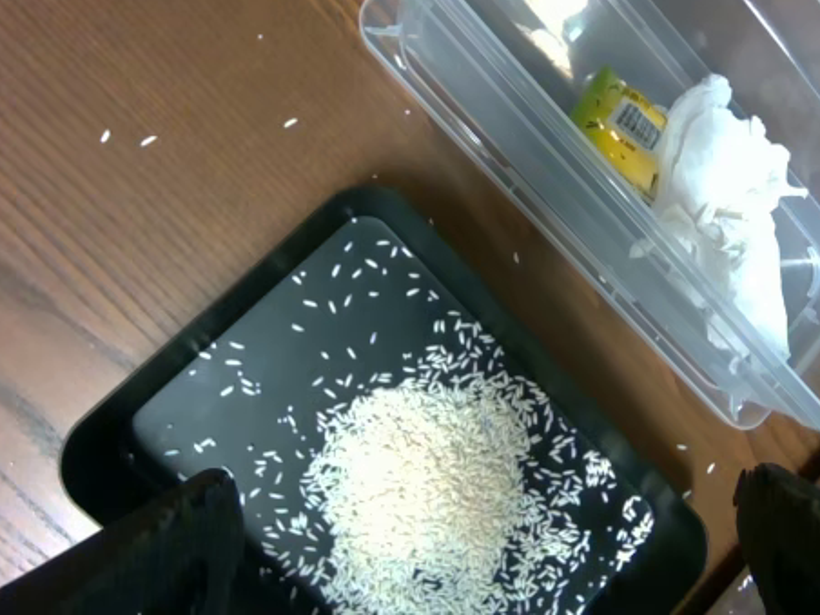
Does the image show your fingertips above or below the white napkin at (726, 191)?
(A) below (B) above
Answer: (A)
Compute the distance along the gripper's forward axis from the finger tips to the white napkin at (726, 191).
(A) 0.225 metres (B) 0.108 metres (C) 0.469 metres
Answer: (A)
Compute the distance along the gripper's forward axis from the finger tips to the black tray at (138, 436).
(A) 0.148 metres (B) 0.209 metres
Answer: (A)
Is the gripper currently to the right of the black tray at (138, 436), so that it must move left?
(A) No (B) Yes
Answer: (B)
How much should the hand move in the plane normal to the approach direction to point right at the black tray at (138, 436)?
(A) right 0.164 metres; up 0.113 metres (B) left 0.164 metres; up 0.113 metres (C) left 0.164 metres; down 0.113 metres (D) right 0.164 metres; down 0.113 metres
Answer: (C)
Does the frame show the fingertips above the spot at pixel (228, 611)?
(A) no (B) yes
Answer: (B)
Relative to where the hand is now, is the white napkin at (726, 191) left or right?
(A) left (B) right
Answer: (B)
